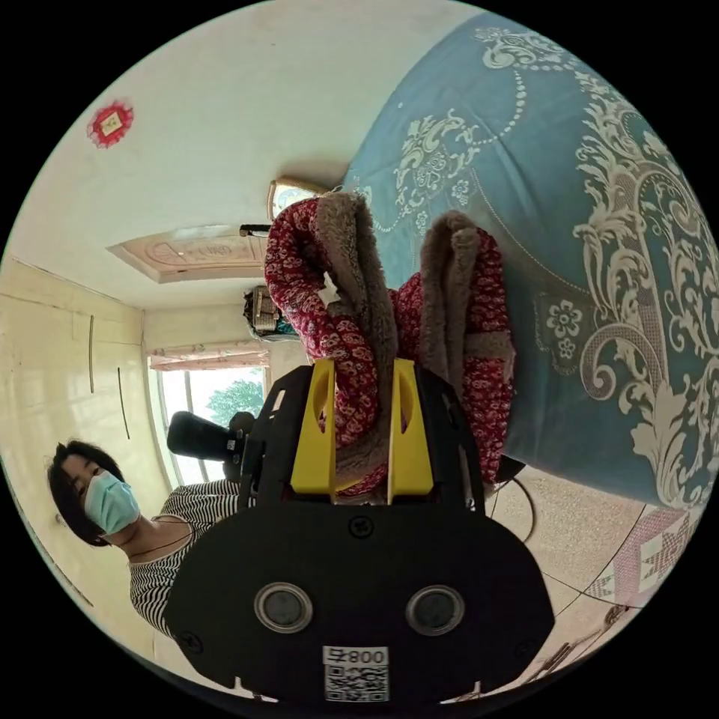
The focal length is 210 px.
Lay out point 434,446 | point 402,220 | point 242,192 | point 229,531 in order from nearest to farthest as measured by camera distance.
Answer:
point 229,531 → point 434,446 → point 402,220 → point 242,192

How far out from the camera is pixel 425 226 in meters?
0.31

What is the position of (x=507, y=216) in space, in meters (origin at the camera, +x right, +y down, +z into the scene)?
(0.169, -0.173, 0.168)

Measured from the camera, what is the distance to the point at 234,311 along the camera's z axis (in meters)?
2.46

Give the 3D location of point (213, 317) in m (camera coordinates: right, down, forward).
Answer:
(-1.978, -0.662, 2.382)

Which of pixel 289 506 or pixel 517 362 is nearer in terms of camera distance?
pixel 289 506

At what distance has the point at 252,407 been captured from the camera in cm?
296.0

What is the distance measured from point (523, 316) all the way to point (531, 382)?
0.220 feet

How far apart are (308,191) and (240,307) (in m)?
2.22

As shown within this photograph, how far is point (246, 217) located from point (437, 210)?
112.3 cm

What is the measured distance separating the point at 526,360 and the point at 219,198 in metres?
1.25

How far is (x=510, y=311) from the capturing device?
0.19 meters

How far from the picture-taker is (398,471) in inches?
2.55

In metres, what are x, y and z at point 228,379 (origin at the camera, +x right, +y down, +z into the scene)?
(-1.966, 0.177, 2.769)

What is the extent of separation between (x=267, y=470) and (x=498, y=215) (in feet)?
1.03

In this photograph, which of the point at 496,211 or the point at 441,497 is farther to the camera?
the point at 496,211

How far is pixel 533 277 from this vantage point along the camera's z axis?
15.7cm

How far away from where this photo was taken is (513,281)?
18.0 cm

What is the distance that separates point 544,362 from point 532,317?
0.151 feet

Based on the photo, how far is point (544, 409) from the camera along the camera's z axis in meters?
0.15

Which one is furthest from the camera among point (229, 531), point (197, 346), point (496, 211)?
point (197, 346)

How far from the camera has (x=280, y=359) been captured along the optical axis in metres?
2.90

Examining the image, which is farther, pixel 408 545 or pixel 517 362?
pixel 517 362
